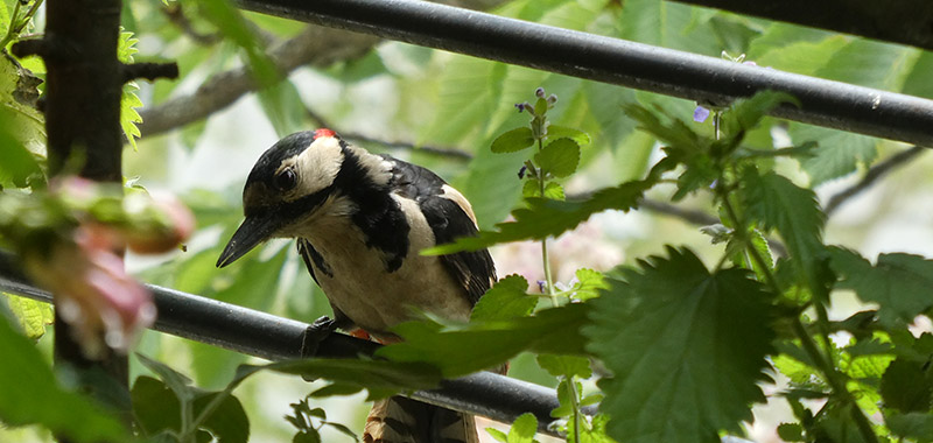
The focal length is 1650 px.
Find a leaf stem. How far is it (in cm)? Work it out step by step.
Pixel: (545, 243)
Opposite edges: (538, 139), (554, 307)
Span in pixels = sqrt((554 - 538)^2 + (307 - 139)^2) = 169 px
Real span: about 5.9 cm
Depth = focal length * real span / span in pixels = 1650 * 5.9 / 169 = 57.6 cm
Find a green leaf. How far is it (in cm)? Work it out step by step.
Pixel: (549, 218)
Opposite edges: (423, 253), (652, 183)
Span in pixels = sqrt((652 - 423)^2 + (253 - 183)^2) = 239 px
Real span: about 7.0 cm
Depth = focal length * real span / span in pixels = 1650 * 7.0 / 239 = 48.3 cm
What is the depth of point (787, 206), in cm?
49.0
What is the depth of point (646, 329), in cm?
48.5
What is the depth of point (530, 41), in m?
0.579
